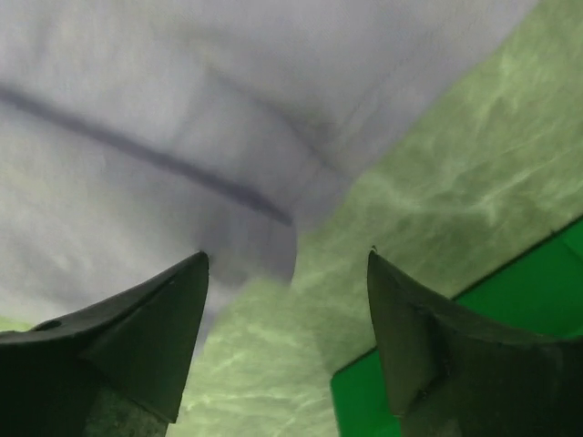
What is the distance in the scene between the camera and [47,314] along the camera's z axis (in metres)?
0.163

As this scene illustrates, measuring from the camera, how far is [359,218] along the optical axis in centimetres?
16.2

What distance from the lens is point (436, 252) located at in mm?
189

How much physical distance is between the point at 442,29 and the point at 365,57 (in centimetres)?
2.6

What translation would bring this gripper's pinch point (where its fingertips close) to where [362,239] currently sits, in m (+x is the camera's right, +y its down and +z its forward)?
(0.036, -0.007, 0.022)

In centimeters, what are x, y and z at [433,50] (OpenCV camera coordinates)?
(4.5, -5.6, 11.9)

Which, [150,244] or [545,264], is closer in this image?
[150,244]

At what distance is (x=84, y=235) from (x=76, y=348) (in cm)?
8.9

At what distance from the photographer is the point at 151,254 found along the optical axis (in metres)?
0.152

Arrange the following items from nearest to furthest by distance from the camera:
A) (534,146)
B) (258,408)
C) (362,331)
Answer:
1. (534,146)
2. (362,331)
3. (258,408)

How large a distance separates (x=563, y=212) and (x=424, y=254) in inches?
3.04

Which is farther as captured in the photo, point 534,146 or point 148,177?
point 534,146

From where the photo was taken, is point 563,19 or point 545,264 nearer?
point 563,19

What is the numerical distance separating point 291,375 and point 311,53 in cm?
20.6

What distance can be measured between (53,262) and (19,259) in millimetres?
12

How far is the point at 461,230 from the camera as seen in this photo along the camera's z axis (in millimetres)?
181

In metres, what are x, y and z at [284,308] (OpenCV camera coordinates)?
(-0.008, 0.049, 0.193)

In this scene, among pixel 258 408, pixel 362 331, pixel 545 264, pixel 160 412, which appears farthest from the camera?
pixel 258 408

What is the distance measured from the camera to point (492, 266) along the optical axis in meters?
0.206

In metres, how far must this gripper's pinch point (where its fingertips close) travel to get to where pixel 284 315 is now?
0.060

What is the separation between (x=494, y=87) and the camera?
13.3 centimetres

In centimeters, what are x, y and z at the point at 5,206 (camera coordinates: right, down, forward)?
(-10.4, -0.4, 12.5)

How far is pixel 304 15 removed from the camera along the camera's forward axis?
4.15 inches

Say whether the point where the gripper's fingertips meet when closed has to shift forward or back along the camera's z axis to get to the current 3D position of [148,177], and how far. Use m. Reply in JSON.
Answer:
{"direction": "back", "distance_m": 0.021}

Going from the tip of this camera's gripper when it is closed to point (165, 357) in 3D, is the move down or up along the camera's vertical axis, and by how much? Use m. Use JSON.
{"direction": "down", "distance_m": 0.022}

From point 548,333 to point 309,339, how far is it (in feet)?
0.410

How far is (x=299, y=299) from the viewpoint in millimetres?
191
